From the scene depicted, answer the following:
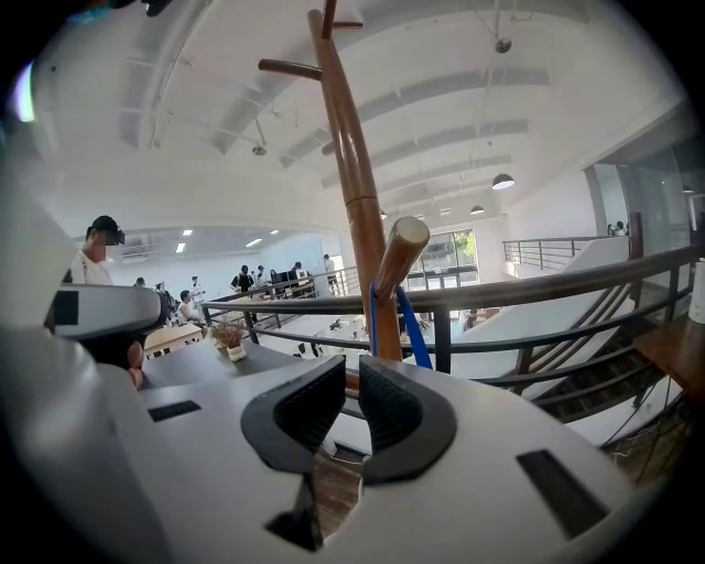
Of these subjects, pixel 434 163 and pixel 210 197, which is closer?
pixel 210 197

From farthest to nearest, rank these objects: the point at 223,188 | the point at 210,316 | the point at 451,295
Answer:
the point at 223,188
the point at 210,316
the point at 451,295

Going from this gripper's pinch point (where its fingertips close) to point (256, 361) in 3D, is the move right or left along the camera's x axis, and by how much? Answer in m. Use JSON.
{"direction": "left", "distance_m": 0.522}

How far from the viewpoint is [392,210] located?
6.296 meters

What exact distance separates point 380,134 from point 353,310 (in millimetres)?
3956

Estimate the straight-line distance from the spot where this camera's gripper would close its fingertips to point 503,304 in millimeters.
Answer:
687

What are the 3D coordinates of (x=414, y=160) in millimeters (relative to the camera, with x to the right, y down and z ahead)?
(1683, -3149, 3774)

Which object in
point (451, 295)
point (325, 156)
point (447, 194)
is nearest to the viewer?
point (451, 295)

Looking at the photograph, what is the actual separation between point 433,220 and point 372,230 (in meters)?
6.732

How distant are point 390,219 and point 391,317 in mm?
6868

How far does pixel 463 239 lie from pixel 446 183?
205.3 cm

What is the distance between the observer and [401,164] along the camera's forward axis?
3.969 m

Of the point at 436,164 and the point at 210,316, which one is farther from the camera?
the point at 436,164

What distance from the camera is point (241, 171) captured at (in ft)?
9.354

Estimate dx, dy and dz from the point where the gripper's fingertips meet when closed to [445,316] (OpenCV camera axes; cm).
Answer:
(34.6, 8.6, 44.4)

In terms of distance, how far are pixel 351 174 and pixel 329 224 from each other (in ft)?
17.647

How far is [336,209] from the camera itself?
5.384 metres

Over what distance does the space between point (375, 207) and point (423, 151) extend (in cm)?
475.9

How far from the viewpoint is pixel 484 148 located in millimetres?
2905

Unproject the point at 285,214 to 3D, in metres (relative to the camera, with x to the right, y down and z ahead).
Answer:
(-1.715, -1.670, 4.053)

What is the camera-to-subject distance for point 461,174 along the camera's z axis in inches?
162.49

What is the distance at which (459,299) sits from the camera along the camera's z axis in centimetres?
54.1

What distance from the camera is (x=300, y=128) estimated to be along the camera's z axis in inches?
95.31

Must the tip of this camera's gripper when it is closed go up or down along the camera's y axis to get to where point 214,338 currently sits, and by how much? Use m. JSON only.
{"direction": "down", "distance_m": 0.317}

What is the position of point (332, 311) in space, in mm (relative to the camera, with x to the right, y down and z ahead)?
(-106, 180, 898)

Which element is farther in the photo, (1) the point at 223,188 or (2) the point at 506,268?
(2) the point at 506,268

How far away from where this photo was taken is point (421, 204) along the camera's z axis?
18.994 feet
